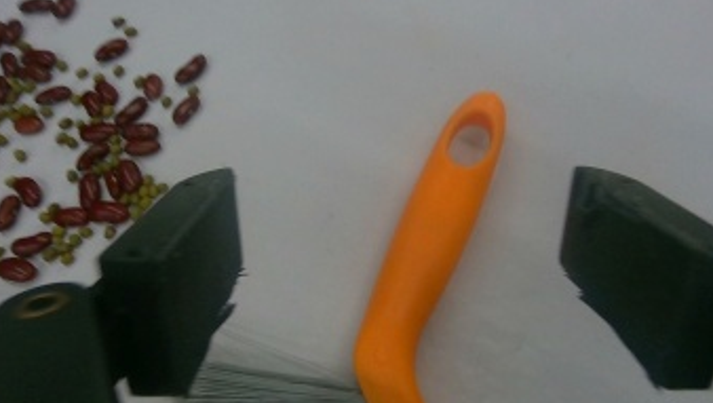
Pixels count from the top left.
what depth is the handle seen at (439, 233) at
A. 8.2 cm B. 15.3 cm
B
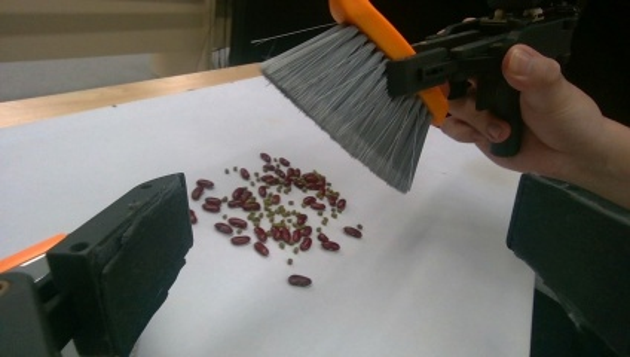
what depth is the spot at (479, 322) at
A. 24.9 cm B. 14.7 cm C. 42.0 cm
A
